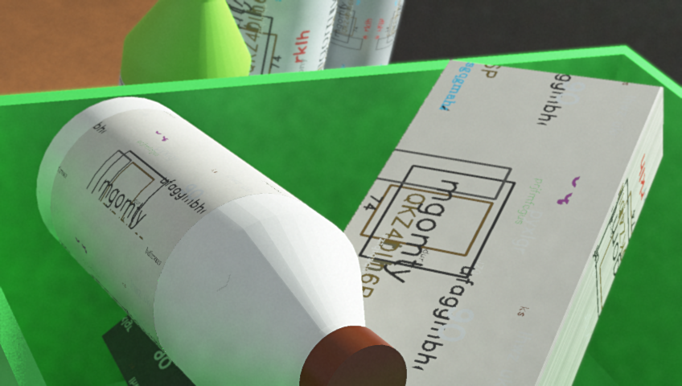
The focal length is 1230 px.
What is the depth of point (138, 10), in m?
2.357
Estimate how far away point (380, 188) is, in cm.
49.7
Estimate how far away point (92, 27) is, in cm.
226.3
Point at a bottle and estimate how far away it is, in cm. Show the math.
Pixel: (209, 253)
Opposite edges: (149, 336), (294, 198)
Size in pixels = sqrt((294 - 149)**2 + (336 - 198)**2) = 200 px
Physical size ~ 6.6 cm
Depth = focal length * physical size / size in pixels = 1230 * 6.6 / 200 = 40.6 cm
